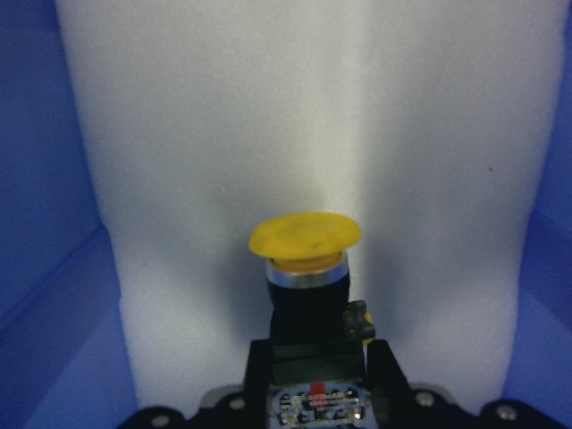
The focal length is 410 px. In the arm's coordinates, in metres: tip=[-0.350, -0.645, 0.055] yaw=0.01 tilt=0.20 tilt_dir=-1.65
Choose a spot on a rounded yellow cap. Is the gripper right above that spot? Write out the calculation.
Rounded yellow cap: at (305, 241)
Where the gripper would land: (319, 367)
Offset right in the picture ~ -0.004 m
Offset up in the picture ~ 0.053 m
Picture right, in the arm's axes = (cos(yaw), sin(yaw)) = (cos(0.01), sin(0.01)) = (1.000, 0.010)
Picture up, in the arm's axes = (-sin(yaw), cos(yaw)) = (-0.010, 1.000)
Move = offset right * picture right + offset up * picture up = -0.004 * (1.000, 0.010) + 0.053 * (-0.010, 1.000) = (-0.005, 0.053) m
New position = tip + move = (-0.350, -0.645) + (-0.005, 0.053) = (-0.355, -0.592) m
Length of the move = sqrt((-0.005)**2 + 0.053**2) = 0.053 m
Lined up (within 0.02 m)? 0.053 >= 0.02, so no
